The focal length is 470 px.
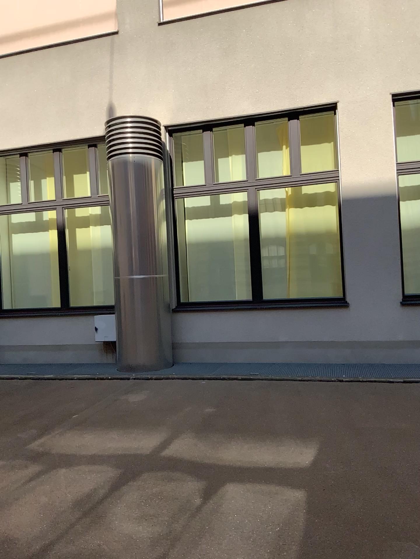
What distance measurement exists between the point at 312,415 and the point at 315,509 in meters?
1.67

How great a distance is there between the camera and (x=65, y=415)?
4.71 meters

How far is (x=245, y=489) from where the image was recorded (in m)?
2.97

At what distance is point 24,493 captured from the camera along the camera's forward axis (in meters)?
3.07

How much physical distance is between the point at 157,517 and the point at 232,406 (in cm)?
212

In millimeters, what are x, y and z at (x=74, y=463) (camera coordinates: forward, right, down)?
(3521, -1032, 1401)

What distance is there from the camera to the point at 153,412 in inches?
182

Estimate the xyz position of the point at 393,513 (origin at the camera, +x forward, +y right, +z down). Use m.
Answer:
(2.62, 1.03, 1.33)

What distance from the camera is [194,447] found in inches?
145

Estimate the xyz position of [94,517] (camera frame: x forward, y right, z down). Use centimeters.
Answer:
(271, -68, 140)

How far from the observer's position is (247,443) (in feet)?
12.2

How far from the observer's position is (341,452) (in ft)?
11.4

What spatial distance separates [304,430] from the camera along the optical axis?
395 cm

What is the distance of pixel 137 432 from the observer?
4090mm
